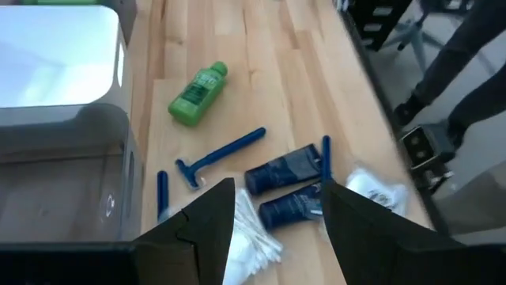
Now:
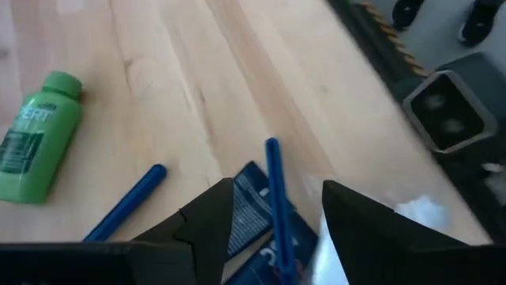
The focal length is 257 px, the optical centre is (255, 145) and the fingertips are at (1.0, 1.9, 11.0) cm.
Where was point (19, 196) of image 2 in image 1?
[193, 115]
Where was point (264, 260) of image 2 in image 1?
[313, 189]
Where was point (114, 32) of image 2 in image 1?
[245, 53]
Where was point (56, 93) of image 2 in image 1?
[218, 72]
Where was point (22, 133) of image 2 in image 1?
[201, 86]
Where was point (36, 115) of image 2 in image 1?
[209, 79]
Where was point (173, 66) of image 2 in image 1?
[277, 82]
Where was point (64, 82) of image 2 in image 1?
[223, 69]
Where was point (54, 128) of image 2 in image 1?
[213, 89]
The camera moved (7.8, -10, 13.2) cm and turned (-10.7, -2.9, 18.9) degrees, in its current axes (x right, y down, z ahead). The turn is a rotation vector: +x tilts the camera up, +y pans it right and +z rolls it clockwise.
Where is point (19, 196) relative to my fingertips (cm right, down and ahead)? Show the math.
Match in image 1: (193, 115)
Lens distortion: small
Without the rotation = (193, 115) rotated by (10.7, 2.9, -18.9) degrees = (190, 87)
Shift in x = 190 − 19 = 171 px
Pixels from centre = 190 − 255 = -65 px
Depth = (focal length × move right − pixels from centre × move ahead) / shift = (257 × 7.8 − (-65) × 13.2) / 171 = (2004.6 − (-858)) / 171 = 2862.6 / 171 = 16.7 cm
Right of the camera ≈ -15.5 cm
Down from the camera ≈ 3.4 cm
From the fingertips = (right, down, depth) − fingertips = (-15.5, 3.4, 16.7) − (1.0, 1.9, 11.0) = (-16.5, 1.5, 5.7) cm
Between the fingers? no
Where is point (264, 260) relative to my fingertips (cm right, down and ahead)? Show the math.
Match in image 1: (313, 189)
Lens distortion: small
Without the rotation = (313, 189) rotated by (10.7, 2.9, -18.9) degrees = (330, 118)
Shift in y = 118 − 260 = -142 px
Pixels from centre = 118 − 145 = -27 px
Depth = (focal length × move down − pixels from centre × move ahead) / shift = (257 × (-10) − (-27) × 13.2) / (-142) = (-2570 − (-356.4)) / (-142) = -2213.6 / (-142) = 15.6 cm
Right of the camera = (x − centre x) × depth / focal length = (264 − 255) × 15.6 / 257 = 0.5 cm
Down from the camera = (y − centre y) × depth / focal length = (260 − 145) × 15.6 / 257 = 7.0 cm
From the fingertips = (right, down, depth) − fingertips = (0.5, 7.0, 15.6) − (1.0, 1.9, 11.0) = (-0.5, 5.1, 4.6) cm
Between the fingers? no
